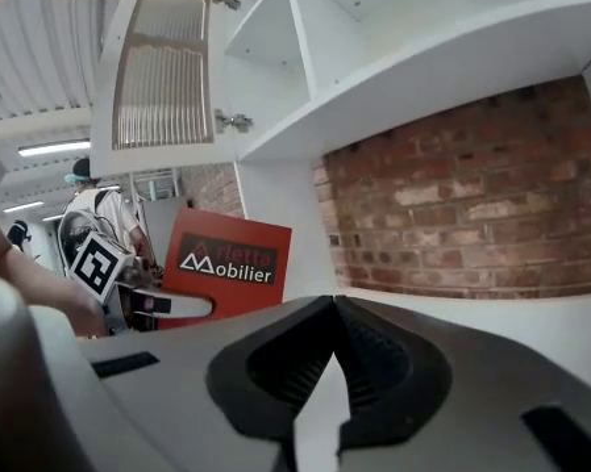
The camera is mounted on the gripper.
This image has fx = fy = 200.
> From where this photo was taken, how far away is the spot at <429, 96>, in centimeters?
21.2 centimeters
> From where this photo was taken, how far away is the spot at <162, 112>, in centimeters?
34.5 centimeters
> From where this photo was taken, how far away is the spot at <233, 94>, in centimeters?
42.6 centimeters
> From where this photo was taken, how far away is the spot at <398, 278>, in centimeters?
55.0 centimeters
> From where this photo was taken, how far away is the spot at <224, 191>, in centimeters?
140.9 centimeters
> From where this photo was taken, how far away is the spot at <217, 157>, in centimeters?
41.9 centimeters
